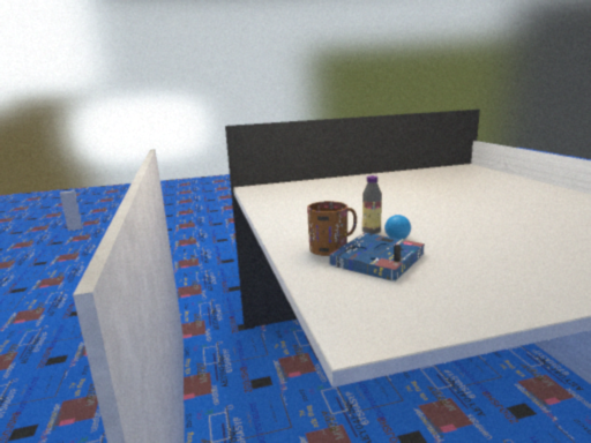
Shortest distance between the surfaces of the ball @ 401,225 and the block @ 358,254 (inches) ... 1.0
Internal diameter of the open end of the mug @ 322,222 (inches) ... 3.5
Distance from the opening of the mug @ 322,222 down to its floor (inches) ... 4.1
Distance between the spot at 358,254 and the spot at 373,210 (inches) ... 8.4
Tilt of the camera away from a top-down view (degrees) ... 72
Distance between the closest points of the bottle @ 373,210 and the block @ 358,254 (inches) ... 2.5
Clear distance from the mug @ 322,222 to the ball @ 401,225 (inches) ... 2.8
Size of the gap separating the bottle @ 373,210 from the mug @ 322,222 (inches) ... 2.6
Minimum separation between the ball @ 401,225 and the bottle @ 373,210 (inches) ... 1.3
